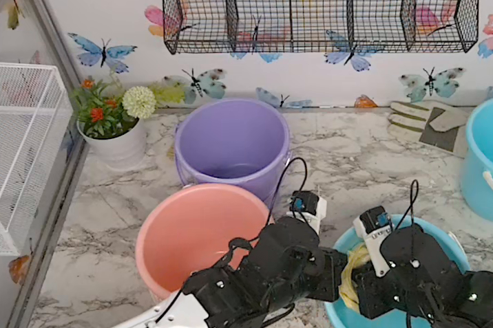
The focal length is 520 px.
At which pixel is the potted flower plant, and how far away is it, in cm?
(109, 122), 102.0 cm
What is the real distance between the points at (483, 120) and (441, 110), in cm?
25.2
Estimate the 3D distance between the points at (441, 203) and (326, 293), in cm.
46.1
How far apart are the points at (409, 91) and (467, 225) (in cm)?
36.5
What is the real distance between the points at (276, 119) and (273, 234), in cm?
42.4
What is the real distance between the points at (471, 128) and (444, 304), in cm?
43.0
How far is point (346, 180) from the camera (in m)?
1.11
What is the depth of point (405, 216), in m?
0.71
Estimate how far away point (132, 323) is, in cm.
50.9
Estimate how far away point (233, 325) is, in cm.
55.9
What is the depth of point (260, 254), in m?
0.60
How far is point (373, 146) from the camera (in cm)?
117.4
